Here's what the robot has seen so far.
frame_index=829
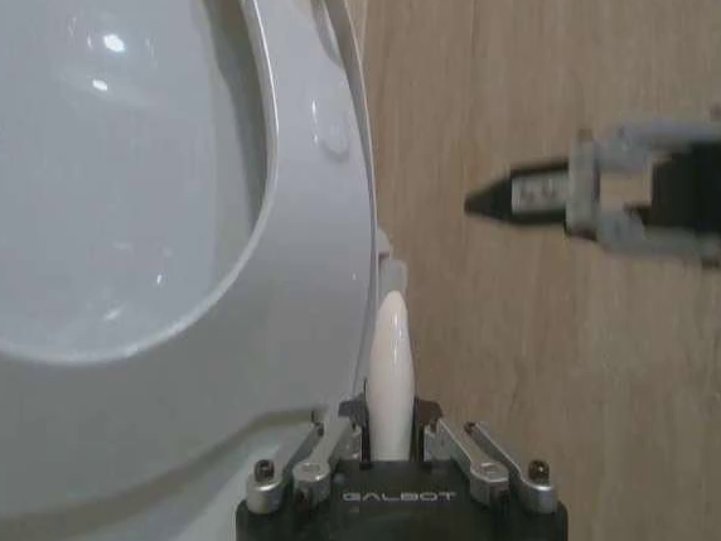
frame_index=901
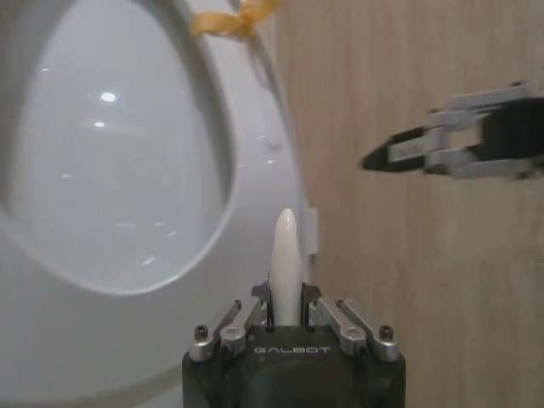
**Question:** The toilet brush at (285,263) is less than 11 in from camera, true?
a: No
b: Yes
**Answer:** b

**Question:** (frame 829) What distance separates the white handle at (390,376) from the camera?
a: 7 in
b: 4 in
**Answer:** a

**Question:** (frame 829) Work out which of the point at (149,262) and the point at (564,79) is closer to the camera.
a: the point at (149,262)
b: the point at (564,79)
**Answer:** a

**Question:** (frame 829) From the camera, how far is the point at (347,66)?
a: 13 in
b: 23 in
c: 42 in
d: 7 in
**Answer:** a

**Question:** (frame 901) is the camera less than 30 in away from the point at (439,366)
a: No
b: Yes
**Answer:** b

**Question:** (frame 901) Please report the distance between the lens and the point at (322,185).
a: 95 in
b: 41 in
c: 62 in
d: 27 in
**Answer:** d

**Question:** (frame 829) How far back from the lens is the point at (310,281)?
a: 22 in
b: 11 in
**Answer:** b

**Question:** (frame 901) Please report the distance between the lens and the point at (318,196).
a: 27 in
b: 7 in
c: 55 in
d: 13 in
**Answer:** a

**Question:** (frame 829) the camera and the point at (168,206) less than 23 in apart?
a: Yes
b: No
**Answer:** a

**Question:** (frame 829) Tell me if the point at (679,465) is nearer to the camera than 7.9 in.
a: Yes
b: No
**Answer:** b

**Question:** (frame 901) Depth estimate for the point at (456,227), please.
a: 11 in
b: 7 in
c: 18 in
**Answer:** c

